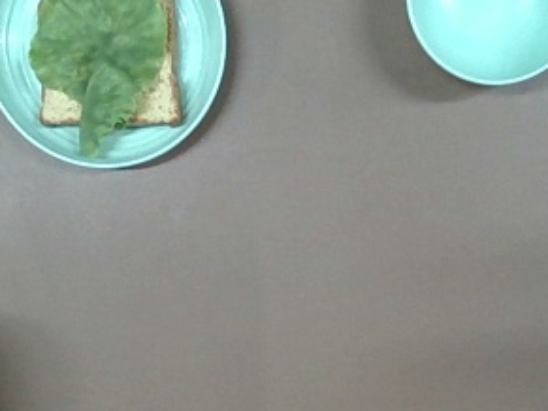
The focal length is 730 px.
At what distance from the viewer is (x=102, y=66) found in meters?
0.593

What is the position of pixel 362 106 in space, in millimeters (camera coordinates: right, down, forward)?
(73, -80, 618)

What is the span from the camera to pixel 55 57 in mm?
602

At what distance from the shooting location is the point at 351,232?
0.622 metres

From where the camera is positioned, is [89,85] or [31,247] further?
[31,247]

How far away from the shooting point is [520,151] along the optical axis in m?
0.612

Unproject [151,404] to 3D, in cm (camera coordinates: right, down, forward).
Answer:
(-10.9, 17.8, 63.8)

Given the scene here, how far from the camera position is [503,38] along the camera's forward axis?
59.9cm

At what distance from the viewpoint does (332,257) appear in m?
0.623

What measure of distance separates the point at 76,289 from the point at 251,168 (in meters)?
0.186

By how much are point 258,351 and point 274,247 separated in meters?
0.092

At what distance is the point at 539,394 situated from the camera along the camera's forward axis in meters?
0.617

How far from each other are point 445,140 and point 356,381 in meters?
0.219

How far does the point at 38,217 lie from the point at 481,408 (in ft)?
1.377

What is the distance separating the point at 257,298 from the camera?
2.063 feet

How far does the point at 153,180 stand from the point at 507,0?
321mm

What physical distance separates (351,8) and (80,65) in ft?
0.729

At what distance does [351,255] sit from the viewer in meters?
0.622

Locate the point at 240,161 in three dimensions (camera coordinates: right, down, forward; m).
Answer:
(-0.028, -0.035, 0.626)
